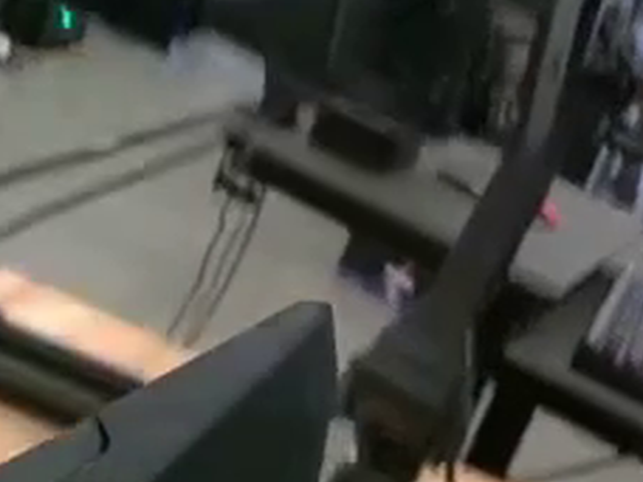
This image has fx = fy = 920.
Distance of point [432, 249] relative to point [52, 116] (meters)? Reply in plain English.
Best guess: 3.21 m.
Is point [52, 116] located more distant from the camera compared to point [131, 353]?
Yes.
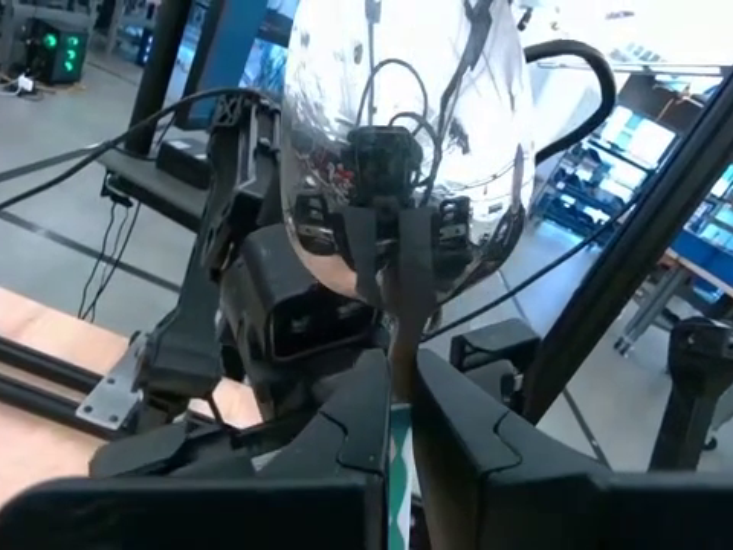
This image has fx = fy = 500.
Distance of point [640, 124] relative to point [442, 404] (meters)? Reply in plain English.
Best guess: 5.18 m.
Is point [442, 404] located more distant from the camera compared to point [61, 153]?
No.
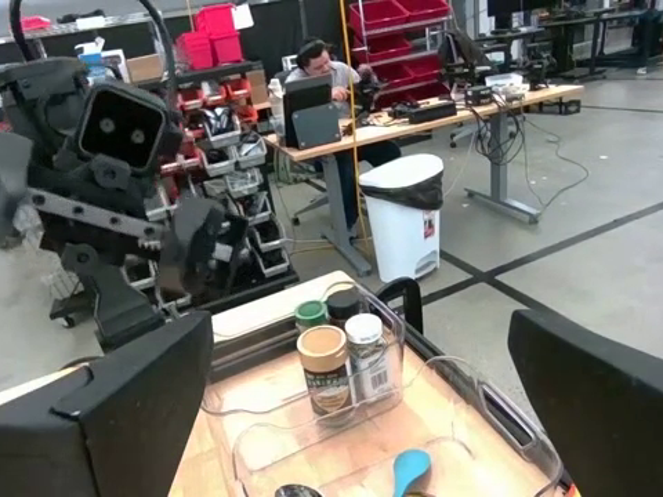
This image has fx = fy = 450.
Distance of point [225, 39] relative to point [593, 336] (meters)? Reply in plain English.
Best guess: 2.27 m.
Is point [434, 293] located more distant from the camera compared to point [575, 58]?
No.
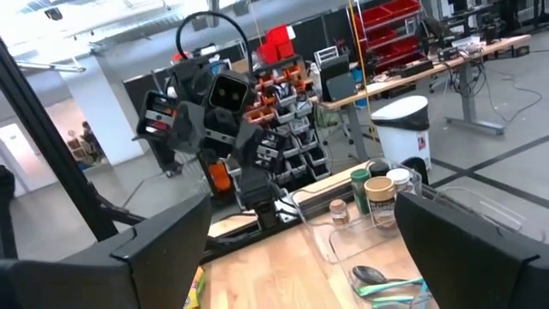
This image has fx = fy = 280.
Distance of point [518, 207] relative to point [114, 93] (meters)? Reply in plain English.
Best guess: 5.26 m.
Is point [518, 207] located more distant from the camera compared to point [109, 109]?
No.
